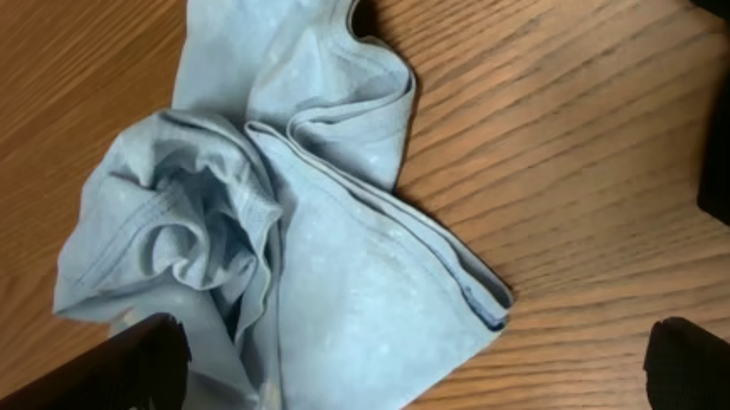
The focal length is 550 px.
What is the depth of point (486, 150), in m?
0.258
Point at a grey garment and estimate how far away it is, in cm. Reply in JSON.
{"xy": [246, 232], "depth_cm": 28.8}
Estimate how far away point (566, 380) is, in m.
0.267
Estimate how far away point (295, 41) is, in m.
0.279
